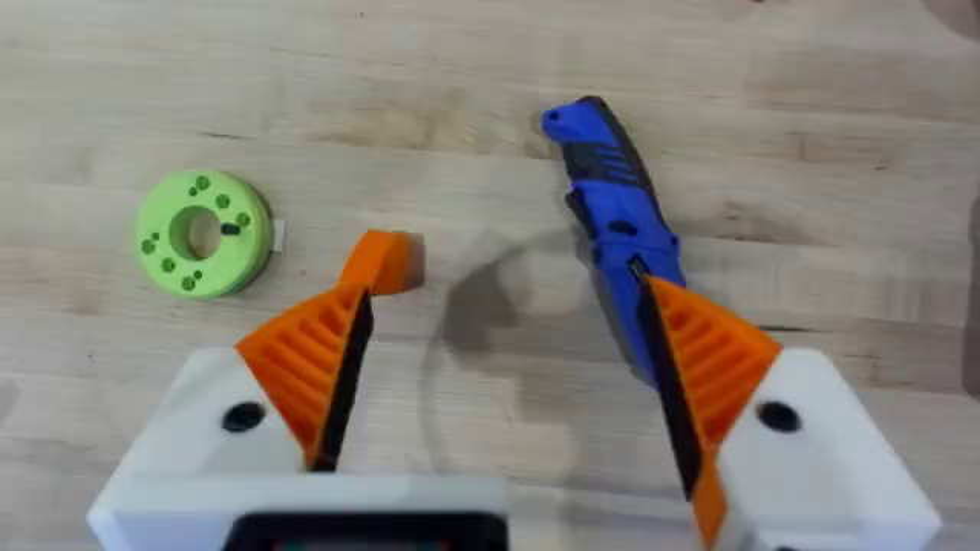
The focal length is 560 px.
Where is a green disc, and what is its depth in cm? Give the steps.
Position in the image: (192, 193)
Endpoints: (137, 234), (271, 234)
Span in pixels = 271 - 137 = 134 px
True span ~ 9.0 cm
Distance from the camera = focal length * true span / span in pixels = 560 * 9.0 / 134 = 37.6 cm
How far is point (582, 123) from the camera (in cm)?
35.5
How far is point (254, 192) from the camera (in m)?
0.399
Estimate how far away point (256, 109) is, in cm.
40.1
